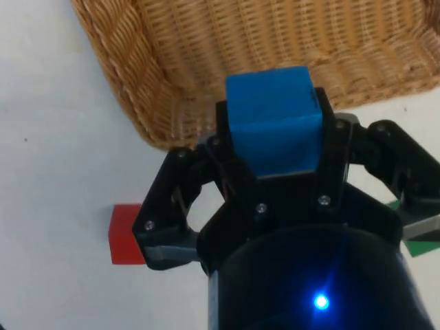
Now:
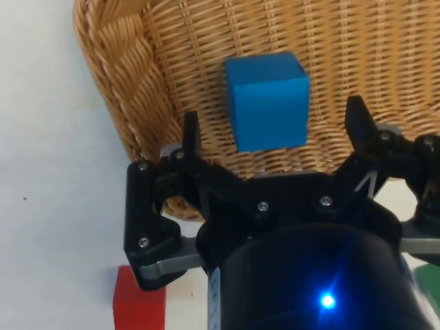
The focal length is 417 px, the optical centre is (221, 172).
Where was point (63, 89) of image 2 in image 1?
[55, 36]
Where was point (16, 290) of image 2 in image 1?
[22, 228]
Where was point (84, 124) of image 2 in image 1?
[75, 69]
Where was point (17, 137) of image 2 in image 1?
[16, 81]
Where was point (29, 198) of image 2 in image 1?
[29, 140]
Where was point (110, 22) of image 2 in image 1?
out of view
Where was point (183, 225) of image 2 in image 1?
hidden
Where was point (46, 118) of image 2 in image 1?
[41, 63]
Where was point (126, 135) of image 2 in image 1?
[108, 70]
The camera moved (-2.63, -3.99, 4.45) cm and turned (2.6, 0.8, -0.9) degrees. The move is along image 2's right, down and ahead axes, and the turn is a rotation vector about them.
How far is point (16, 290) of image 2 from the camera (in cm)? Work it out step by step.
Same point in image 1: (22, 228)
Lens distortion: small
Without the rotation = (22, 228) rotated by (-2.6, -0.8, 0.9) degrees = (12, 245)
Parallax in y = 245 - 290 = -45 px
Pixels from centre = 245 - 172 = 73 px
Depth = (focal length × move down - pixels from centre × move ahead) / parallax = (417 × (-3.99) - 73 × 4.45) / (-45) = (-1663.83 - 324.85) / (-45) = -1988.68 / (-45) = 44.2 cm
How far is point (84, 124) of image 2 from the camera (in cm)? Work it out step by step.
Same point in image 1: (75, 69)
Lens distortion: small
Without the rotation = (75, 69) rotated by (-2.6, -0.8, 0.9) degrees = (71, 86)
Parallax in y = 86 - 124 = -38 px
Pixels from centre = 86 - 172 = -86 px
Depth = (focal length × move down - pixels from centre × move ahead) / parallax = (417 × (-3.99) - (-86) × 4.45) / (-38) = (-1663.83 - (-382.7)) / (-38) = -1281.13 / (-38) = 33.7 cm
